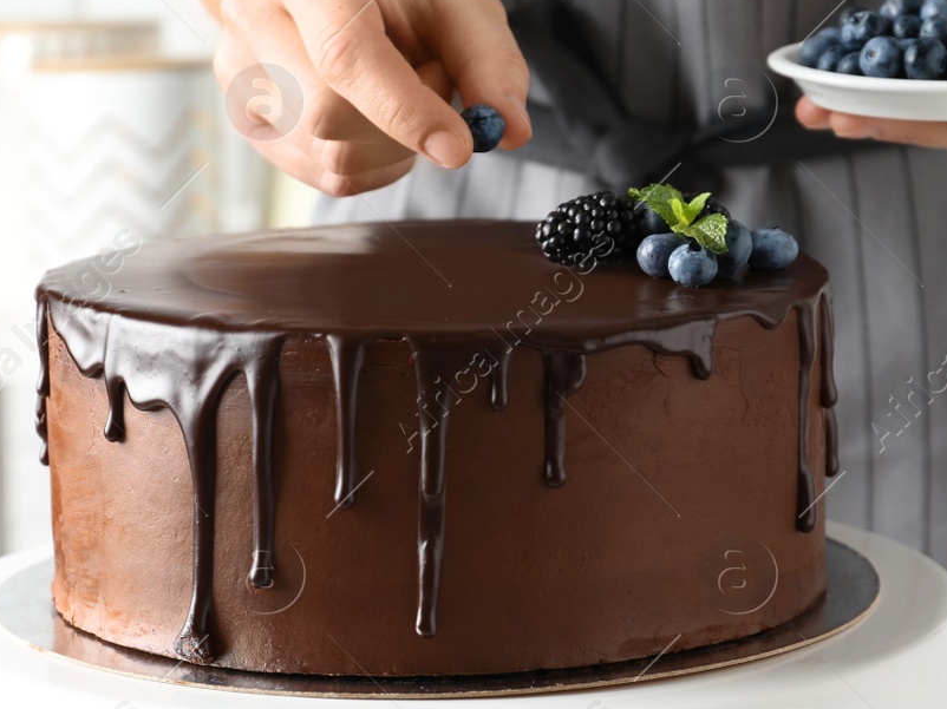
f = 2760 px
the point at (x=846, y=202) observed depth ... 99.9 cm
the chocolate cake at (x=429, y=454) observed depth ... 73.5 cm
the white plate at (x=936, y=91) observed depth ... 87.0 cm
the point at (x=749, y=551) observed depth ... 77.3 cm
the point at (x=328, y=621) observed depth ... 74.4 cm
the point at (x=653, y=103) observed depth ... 101.2 cm
